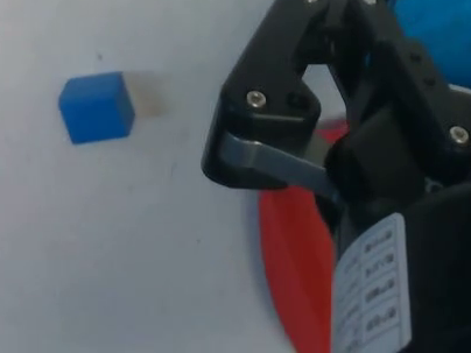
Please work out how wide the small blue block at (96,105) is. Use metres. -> Around 0.037 m
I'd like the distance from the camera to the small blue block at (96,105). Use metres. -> Around 0.378 m
